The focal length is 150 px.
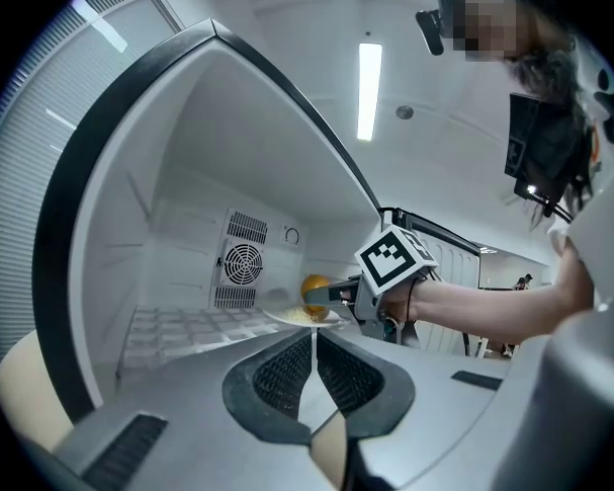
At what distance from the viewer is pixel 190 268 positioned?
21.9cm

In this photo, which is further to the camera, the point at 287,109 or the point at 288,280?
the point at 288,280

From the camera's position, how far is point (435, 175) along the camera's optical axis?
2.255 m

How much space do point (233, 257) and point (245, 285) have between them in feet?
0.212

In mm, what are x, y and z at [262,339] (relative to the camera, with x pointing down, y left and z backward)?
(58, 28, -84)

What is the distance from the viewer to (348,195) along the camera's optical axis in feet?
0.790

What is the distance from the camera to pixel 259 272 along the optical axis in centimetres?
31.9

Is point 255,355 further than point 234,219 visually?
No

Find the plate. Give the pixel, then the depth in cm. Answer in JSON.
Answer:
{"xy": [303, 316], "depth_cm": 25.3}

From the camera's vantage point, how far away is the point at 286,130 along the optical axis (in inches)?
5.15

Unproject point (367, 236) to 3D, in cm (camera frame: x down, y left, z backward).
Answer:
(-2.0, -13.2, -31.9)

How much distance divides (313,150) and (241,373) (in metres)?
0.195

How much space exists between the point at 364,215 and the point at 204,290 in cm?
33.3

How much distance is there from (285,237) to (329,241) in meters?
0.108

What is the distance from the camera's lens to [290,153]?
16.3 cm

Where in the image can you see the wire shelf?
(191, 330)

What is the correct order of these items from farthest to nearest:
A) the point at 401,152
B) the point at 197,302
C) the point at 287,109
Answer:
the point at 401,152
the point at 197,302
the point at 287,109

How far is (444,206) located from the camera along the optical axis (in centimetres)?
221.9

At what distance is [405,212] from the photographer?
0.295 metres
